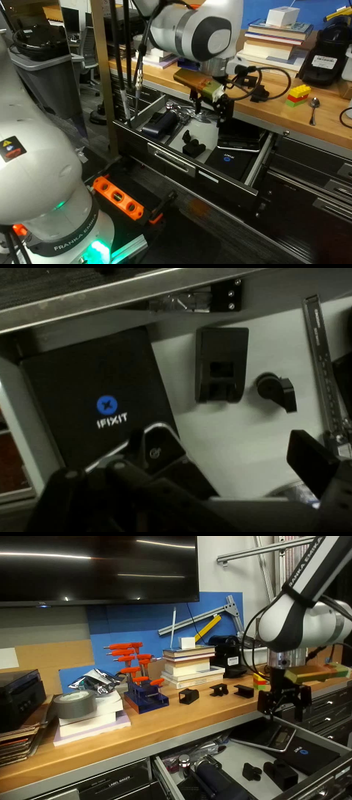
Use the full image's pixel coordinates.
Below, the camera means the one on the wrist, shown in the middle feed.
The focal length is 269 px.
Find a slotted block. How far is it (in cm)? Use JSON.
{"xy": [222, 355], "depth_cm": 25.9}
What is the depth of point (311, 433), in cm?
33.3
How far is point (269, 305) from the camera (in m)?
0.287
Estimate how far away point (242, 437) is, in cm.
33.3
